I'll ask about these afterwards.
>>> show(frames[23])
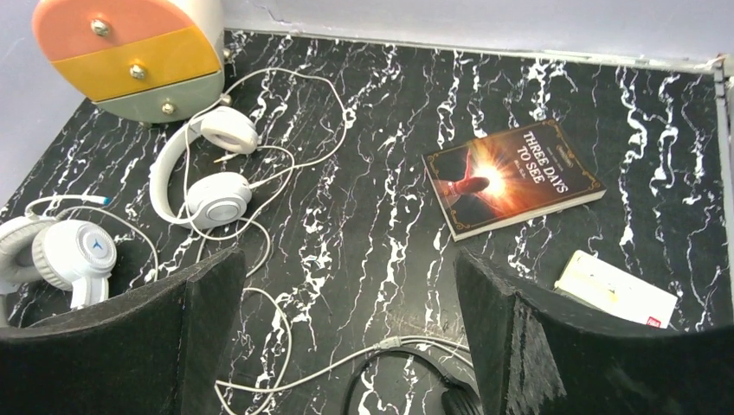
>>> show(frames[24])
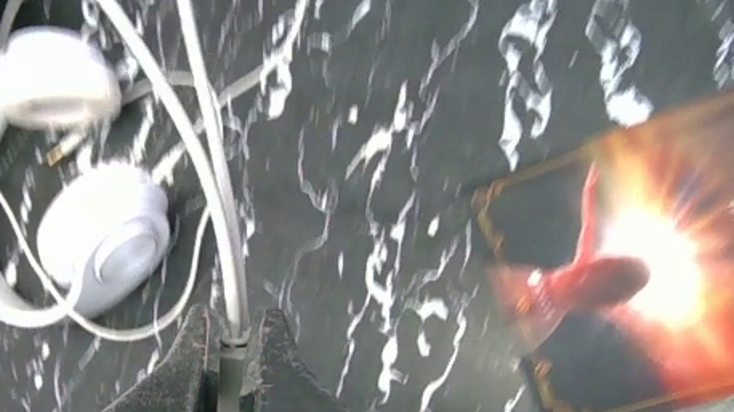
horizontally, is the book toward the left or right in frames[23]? right
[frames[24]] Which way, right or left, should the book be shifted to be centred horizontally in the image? left
